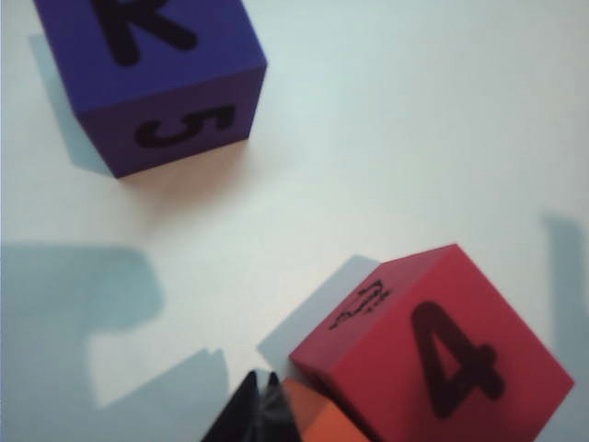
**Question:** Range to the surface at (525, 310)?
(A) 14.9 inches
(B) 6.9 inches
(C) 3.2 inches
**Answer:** (B)

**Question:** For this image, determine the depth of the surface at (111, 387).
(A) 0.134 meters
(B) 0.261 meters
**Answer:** (A)

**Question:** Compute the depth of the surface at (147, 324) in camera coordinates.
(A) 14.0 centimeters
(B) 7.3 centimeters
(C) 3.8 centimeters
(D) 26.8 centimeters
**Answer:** (A)

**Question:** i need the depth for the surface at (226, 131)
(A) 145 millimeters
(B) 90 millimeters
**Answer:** (A)

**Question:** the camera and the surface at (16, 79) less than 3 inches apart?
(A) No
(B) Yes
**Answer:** (A)

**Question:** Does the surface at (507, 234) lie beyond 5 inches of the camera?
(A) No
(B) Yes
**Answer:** (B)

